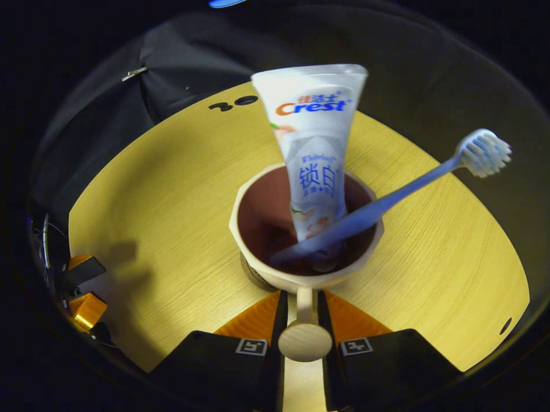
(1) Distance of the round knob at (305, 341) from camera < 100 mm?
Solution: yes
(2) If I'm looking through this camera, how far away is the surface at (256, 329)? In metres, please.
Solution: roughly 0.079 m
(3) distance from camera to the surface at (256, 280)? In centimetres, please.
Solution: roughly 17.2 cm
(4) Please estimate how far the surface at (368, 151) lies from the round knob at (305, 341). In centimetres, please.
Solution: roughly 27.4 cm
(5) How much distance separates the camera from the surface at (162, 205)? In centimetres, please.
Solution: roughly 24.3 cm
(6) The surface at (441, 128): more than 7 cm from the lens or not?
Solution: yes
